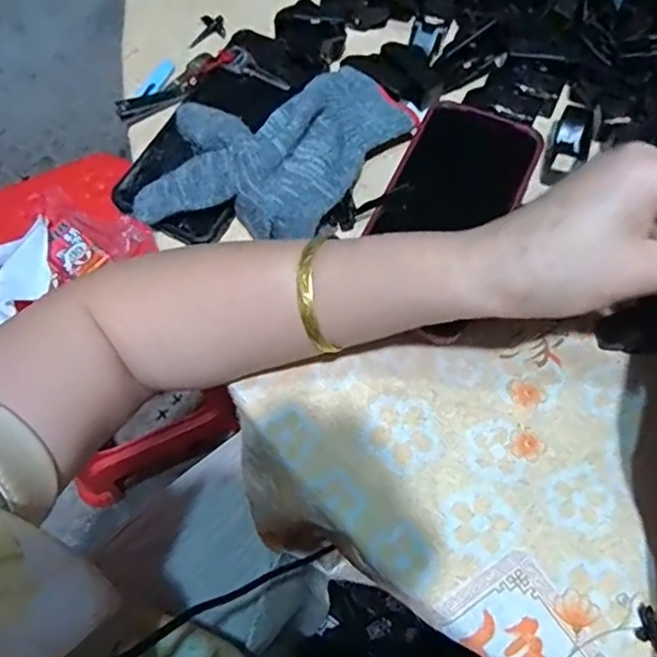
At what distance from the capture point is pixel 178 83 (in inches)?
16.85

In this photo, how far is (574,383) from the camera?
0.337m

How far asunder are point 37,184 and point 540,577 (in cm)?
76.5

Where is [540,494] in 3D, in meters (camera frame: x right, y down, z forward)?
(0.112, 0.088, 0.313)

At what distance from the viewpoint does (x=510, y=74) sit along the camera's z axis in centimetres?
41.1

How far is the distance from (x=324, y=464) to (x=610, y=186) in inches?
7.39

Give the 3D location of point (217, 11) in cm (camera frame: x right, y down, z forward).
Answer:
(-8.3, -23.7, 46.0)

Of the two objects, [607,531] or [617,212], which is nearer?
[617,212]

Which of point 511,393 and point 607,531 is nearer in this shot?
point 607,531

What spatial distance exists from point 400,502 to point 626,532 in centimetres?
11.6

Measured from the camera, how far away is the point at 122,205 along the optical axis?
37.8 cm

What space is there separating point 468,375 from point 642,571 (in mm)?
131

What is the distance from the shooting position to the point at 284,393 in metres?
0.334

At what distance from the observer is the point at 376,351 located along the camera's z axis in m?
0.345

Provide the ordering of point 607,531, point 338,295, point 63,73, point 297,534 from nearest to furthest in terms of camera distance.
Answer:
point 338,295 → point 607,531 → point 297,534 → point 63,73

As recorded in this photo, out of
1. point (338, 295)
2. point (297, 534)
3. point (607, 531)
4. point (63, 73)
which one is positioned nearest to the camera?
point (338, 295)

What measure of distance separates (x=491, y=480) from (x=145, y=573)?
1.128 ft

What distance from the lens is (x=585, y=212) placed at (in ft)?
0.764

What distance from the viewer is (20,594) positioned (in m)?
0.218

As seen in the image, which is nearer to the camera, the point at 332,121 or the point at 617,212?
the point at 617,212

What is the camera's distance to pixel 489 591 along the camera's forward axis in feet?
0.964

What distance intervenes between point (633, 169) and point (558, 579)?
0.197m

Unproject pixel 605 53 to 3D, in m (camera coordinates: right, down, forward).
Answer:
(0.182, -0.180, 0.413)
